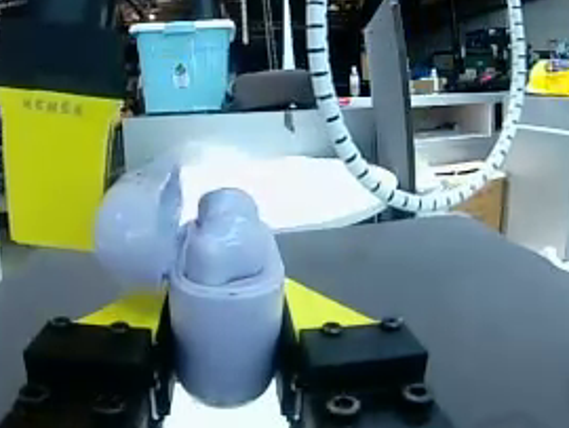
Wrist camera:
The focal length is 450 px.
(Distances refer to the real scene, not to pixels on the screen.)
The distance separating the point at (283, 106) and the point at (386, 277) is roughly 0.97m.
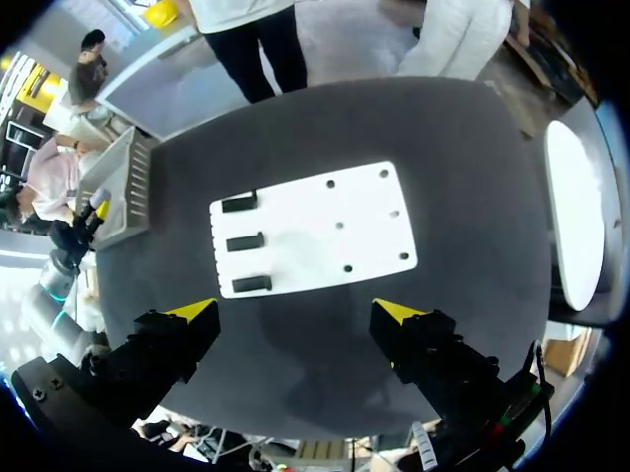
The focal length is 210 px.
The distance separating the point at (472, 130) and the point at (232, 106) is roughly 1.36m.
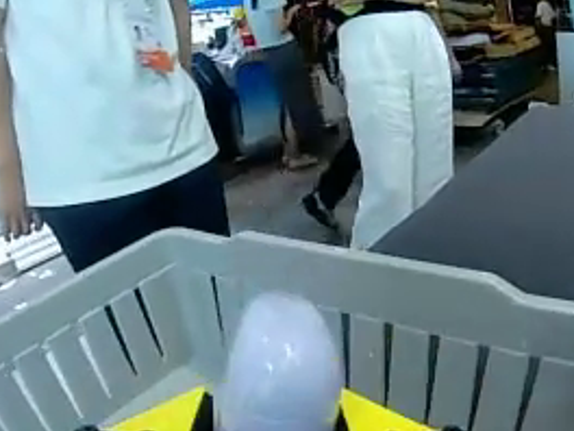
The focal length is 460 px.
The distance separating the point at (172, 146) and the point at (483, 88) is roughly 2.80m.
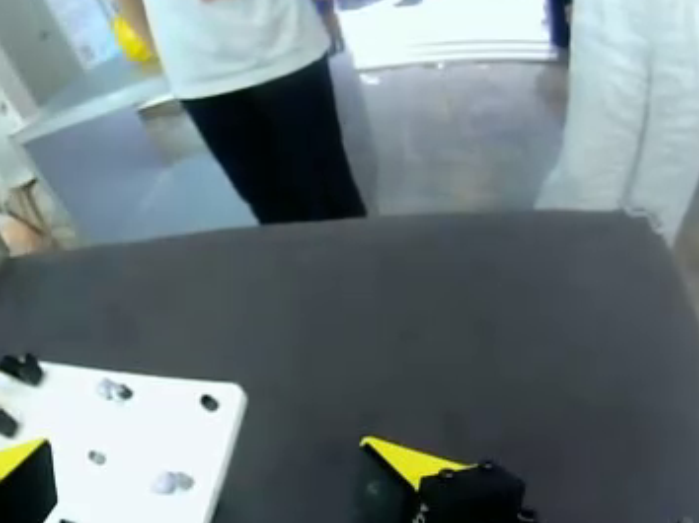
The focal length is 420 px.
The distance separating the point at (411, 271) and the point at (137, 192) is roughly 1.95m.
